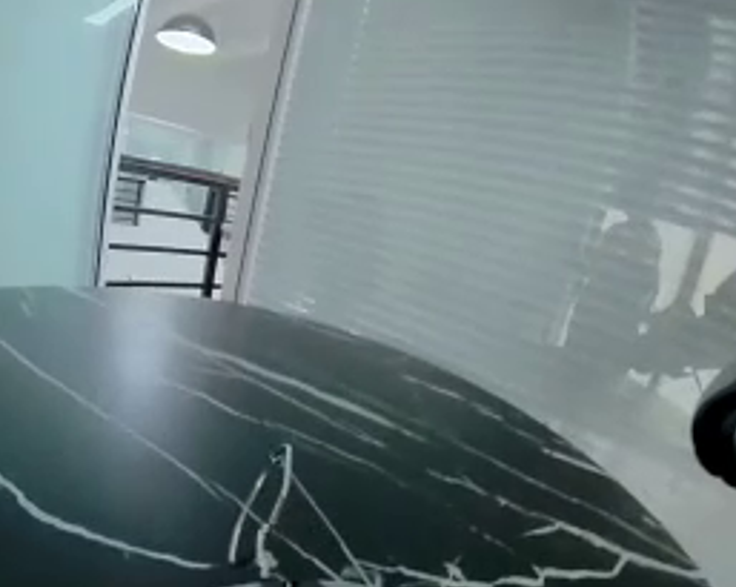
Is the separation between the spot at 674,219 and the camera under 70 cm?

Yes.

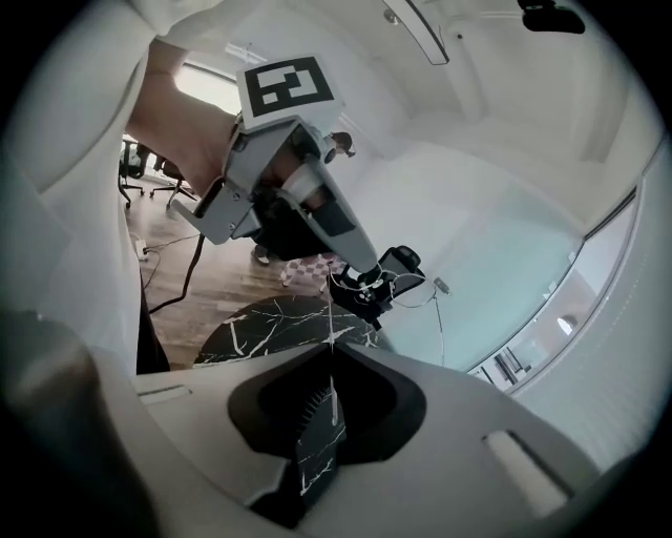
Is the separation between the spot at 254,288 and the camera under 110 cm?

No.

